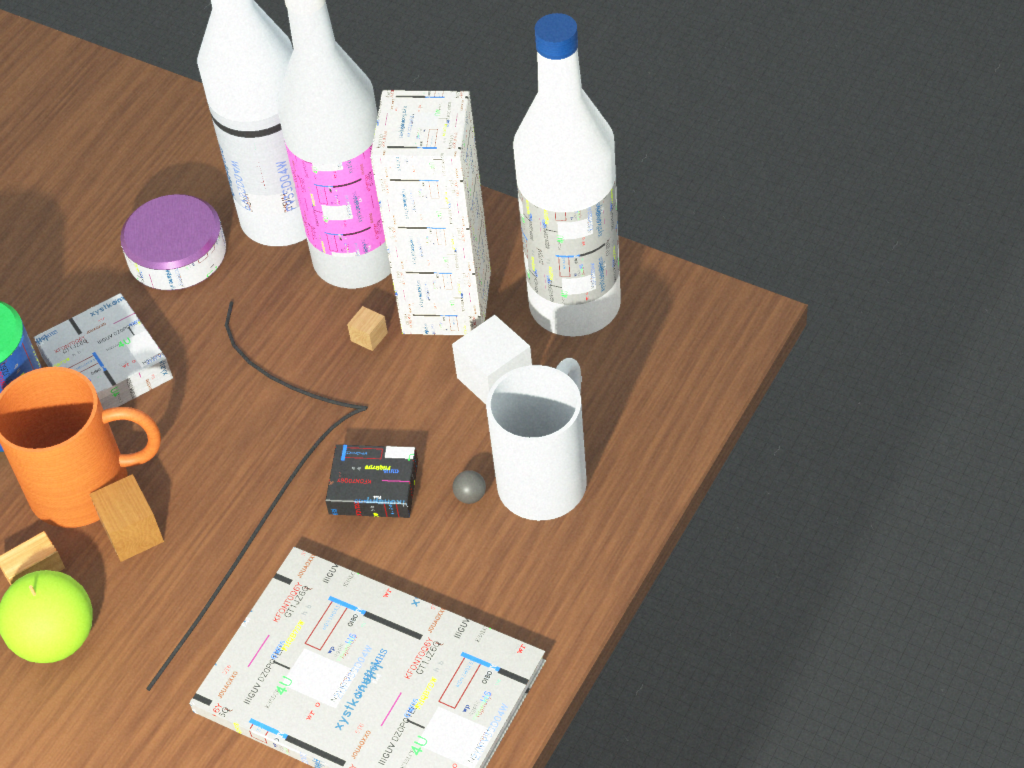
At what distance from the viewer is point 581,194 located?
4.847 ft

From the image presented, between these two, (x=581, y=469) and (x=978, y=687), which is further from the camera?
(x=978, y=687)

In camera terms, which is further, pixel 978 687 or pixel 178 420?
pixel 978 687

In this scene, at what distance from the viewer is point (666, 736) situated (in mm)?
2319

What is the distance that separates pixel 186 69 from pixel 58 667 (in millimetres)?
1772

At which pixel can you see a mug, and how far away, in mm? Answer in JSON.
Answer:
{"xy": [74, 462], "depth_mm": 1470}

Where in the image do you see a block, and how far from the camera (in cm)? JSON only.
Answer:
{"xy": [367, 328], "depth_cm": 160.1}

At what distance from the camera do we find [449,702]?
1397 millimetres

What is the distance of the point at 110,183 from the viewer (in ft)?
5.75

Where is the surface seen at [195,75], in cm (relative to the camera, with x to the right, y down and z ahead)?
(-49.1, -47.9, 306.2)

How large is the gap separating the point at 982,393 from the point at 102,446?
1438 millimetres

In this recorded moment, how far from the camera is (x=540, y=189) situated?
1478 millimetres

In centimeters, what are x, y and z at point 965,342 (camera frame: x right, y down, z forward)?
(60.7, -5.6, 264.2)

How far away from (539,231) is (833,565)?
105.7 centimetres

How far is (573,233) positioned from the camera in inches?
59.42

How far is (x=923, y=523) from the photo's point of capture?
97.36 inches

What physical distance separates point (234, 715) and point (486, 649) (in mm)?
185

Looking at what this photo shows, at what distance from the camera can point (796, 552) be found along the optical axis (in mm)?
2460
